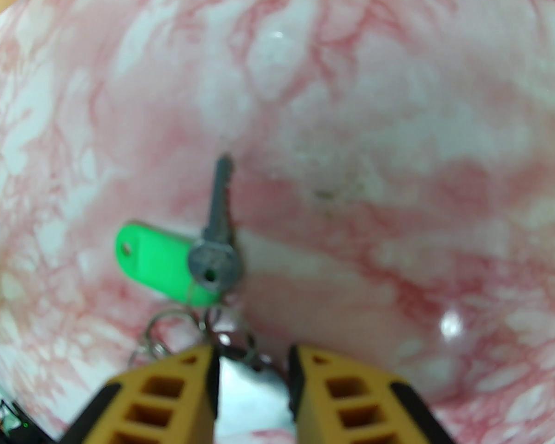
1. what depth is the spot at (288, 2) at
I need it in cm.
7.5
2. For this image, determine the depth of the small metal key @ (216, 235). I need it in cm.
9.2
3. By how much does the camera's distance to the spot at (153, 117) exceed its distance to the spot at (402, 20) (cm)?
3.0
